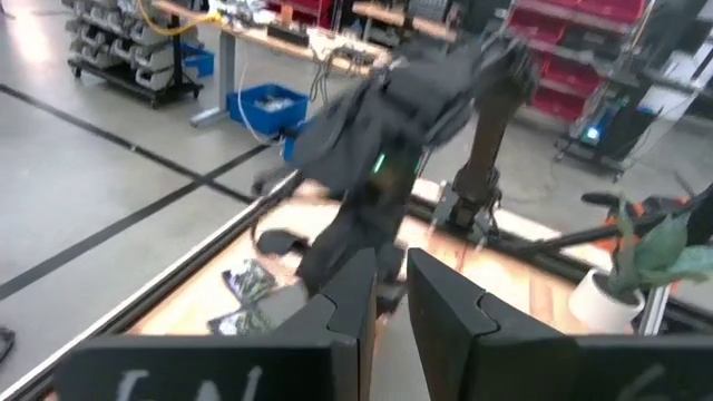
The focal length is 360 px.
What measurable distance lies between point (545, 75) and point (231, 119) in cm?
335.5

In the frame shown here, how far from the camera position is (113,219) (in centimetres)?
176.4

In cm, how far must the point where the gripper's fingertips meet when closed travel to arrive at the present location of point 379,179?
19.3

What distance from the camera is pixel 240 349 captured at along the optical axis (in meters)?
0.035

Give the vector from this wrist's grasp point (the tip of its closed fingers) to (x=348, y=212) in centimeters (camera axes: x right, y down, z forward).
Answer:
(-2.0, -1.2, 21.3)

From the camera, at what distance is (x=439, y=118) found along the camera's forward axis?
0.980ft

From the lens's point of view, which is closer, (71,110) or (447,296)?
(447,296)

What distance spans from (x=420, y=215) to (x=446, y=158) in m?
2.508

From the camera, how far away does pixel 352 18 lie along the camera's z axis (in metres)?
4.524

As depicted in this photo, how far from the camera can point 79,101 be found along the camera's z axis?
8.632ft

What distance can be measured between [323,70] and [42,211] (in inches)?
61.78

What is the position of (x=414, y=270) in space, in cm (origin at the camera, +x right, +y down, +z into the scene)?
(1.4, 1.7, 9.4)

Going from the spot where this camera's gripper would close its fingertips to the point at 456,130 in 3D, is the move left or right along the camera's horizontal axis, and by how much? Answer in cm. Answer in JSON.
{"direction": "right", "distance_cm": 7.2}

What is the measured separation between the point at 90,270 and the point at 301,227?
131.7 centimetres

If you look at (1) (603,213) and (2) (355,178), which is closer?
(2) (355,178)

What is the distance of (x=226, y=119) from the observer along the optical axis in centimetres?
291.0

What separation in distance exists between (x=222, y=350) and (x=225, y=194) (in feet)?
7.303

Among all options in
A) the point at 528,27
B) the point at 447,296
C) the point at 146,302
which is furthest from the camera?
the point at 528,27

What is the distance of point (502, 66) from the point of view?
1.374 feet

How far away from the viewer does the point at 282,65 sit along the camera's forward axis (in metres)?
3.908

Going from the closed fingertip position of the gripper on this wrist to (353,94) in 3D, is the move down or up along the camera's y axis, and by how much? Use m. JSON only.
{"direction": "up", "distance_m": 0.101}

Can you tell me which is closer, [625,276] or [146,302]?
[146,302]

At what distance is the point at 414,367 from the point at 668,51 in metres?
4.115

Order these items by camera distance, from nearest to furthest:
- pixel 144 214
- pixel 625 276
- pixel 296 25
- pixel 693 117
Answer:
pixel 625 276 < pixel 144 214 < pixel 296 25 < pixel 693 117

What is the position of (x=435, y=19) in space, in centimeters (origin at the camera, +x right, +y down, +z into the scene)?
(89.7, -218.9, 425.6)

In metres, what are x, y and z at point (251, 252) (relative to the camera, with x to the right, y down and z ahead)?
(-0.188, 0.084, 0.627)

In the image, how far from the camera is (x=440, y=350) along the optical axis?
0.076m
